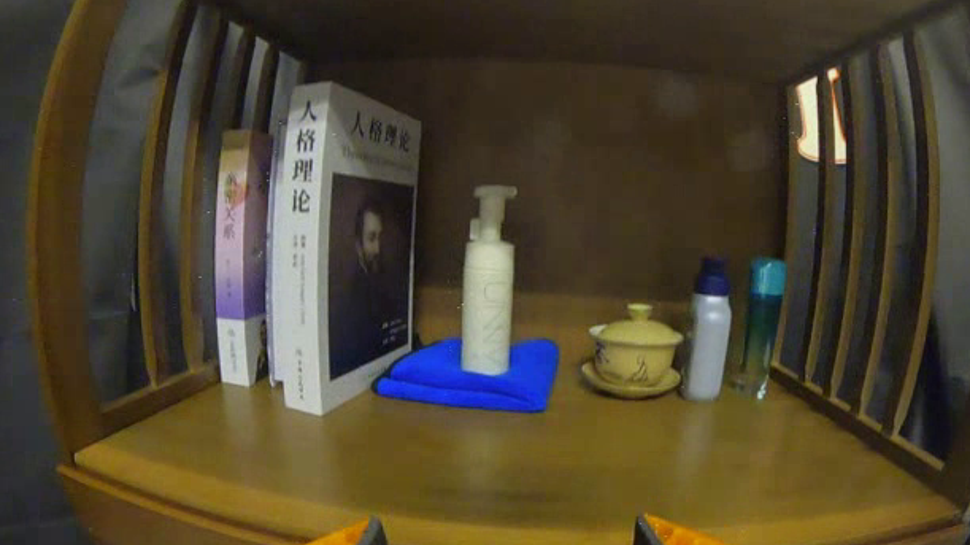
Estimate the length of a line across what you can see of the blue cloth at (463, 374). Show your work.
True size ≈ 13.8 cm
Opposite edges: (386, 374), (554, 374)
Size in pixels = 554 - 386 = 168 px
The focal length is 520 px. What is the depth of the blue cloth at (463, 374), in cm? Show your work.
Depth = focal length × true size / size in pixels = 520 × 13.8 / 168 = 42.7 cm
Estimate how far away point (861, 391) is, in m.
0.327
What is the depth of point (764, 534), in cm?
21.5
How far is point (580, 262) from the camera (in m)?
0.528
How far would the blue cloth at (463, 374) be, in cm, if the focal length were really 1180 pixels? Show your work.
Depth = focal length × true size / size in pixels = 1180 × 13.8 / 168 = 96.9 cm
